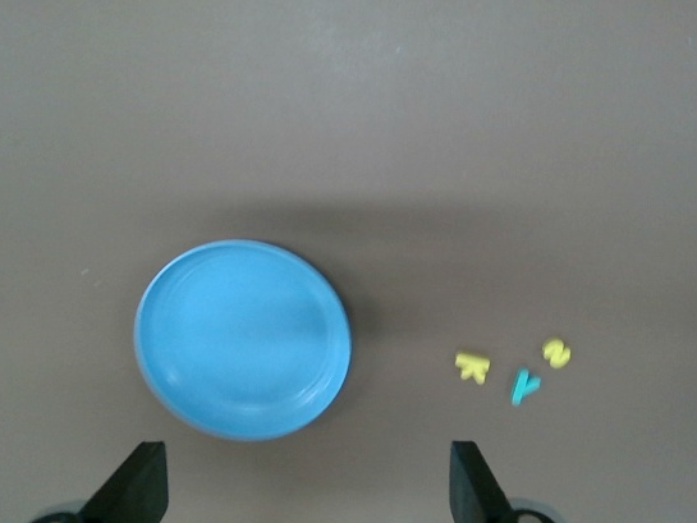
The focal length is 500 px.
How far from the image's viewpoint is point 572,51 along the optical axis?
40.8 centimetres

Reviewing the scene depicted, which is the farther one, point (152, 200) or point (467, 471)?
point (152, 200)

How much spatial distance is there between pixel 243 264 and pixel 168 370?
0.432 feet

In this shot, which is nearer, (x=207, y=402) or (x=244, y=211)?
(x=244, y=211)

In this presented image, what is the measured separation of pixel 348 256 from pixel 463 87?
0.17 metres

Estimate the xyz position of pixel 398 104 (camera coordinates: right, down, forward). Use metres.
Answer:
(0.042, -0.133, 0.420)

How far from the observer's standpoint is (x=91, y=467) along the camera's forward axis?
0.52 meters

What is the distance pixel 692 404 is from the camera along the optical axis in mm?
497

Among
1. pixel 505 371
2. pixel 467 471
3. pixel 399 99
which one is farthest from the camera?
pixel 505 371

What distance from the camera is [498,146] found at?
429mm

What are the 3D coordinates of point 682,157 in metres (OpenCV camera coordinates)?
(0.289, -0.090, 0.431)

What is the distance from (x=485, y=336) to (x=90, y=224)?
38.5 centimetres

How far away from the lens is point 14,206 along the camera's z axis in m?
0.45

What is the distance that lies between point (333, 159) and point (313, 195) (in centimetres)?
3.6

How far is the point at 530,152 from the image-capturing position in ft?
1.41

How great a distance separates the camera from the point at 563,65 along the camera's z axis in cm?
41.1

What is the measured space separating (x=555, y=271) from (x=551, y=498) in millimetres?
257

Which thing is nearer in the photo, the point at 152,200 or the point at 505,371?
the point at 152,200

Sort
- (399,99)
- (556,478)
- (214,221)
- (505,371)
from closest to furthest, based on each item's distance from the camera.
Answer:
(399,99)
(214,221)
(505,371)
(556,478)

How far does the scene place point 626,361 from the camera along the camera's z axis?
0.48 m

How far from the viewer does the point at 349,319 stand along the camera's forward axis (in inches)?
18.64

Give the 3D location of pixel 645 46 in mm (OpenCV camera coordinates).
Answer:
(242, -175, 407)

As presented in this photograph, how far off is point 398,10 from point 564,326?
1.052 ft
